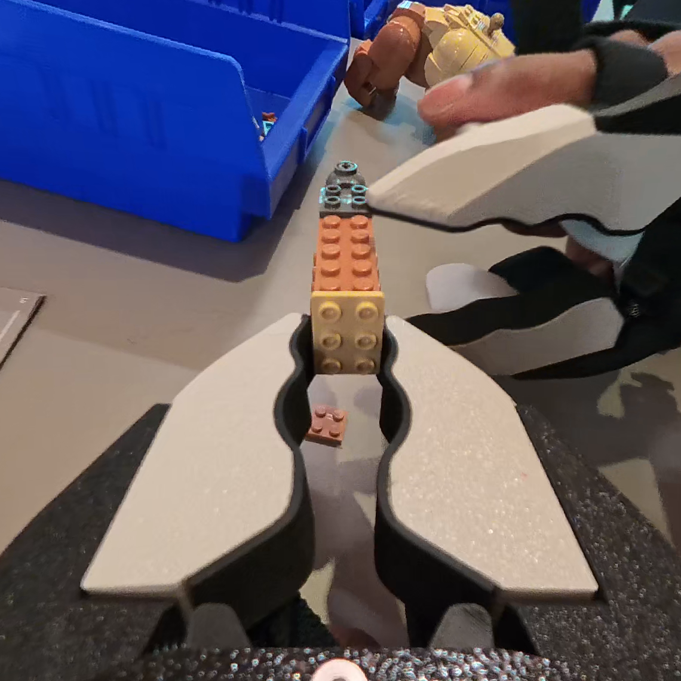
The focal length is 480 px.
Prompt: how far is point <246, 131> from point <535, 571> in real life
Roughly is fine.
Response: approx. 21 cm

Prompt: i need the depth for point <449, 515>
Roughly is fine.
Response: approx. 7 cm

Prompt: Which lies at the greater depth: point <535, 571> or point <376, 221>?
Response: point <376, 221>

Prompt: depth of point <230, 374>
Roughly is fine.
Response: approx. 10 cm

